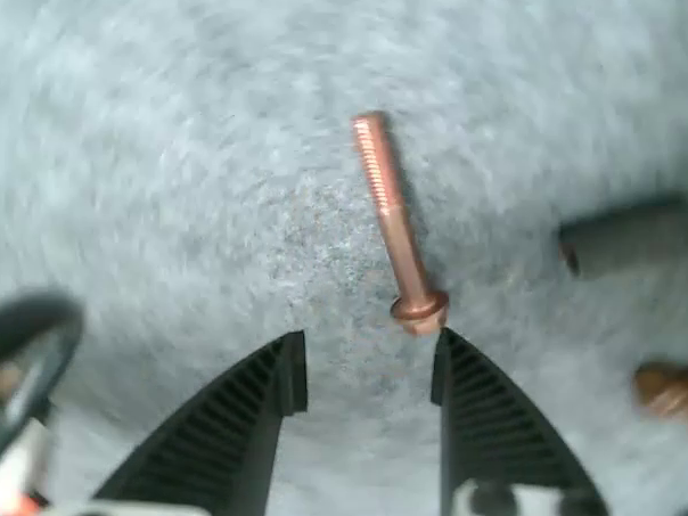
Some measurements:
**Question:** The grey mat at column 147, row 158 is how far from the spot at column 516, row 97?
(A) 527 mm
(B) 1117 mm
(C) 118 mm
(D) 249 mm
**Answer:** C

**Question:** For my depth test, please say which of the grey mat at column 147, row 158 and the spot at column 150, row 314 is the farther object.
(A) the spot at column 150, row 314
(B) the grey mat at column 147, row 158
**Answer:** A

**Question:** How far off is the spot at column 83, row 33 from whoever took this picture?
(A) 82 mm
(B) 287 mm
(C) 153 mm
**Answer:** C

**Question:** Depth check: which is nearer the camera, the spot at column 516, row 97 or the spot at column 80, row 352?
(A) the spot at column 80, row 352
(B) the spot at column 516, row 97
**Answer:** B

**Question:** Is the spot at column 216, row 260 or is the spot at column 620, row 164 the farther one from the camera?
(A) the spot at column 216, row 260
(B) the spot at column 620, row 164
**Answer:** A

